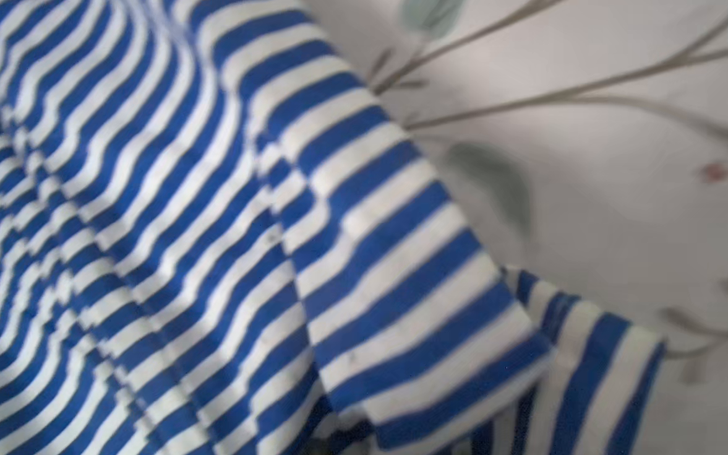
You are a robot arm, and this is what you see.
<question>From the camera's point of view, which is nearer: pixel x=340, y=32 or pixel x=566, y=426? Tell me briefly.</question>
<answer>Pixel x=566, y=426 sits closer.</answer>
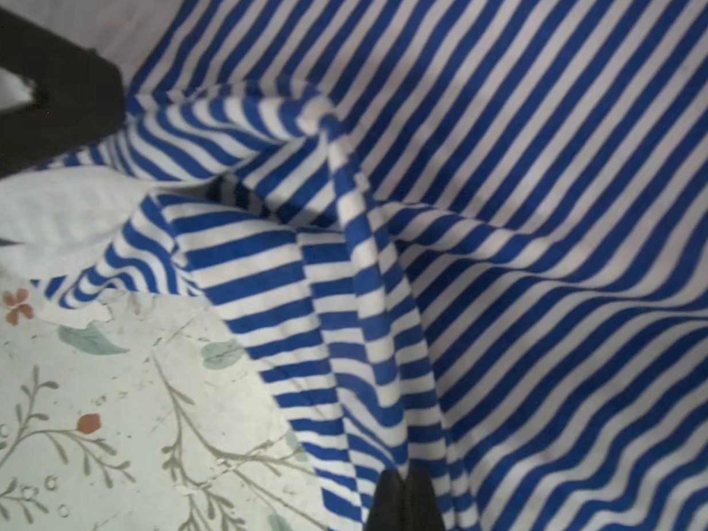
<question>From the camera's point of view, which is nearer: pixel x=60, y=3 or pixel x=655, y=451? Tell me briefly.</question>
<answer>Pixel x=655, y=451 sits closer.</answer>
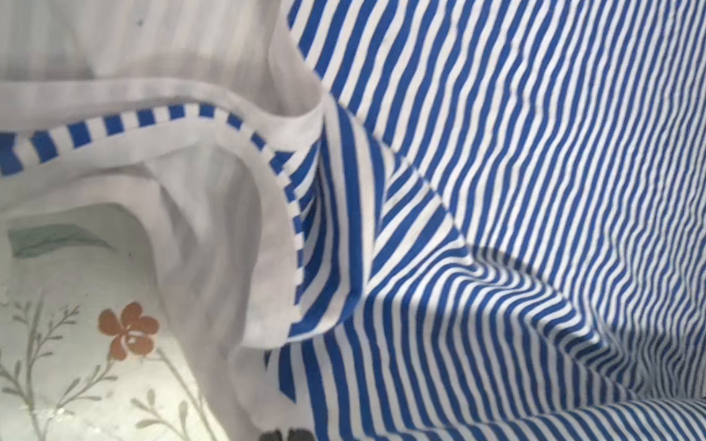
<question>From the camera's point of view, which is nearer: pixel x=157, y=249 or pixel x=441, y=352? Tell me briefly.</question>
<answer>Pixel x=157, y=249 sits closer.</answer>
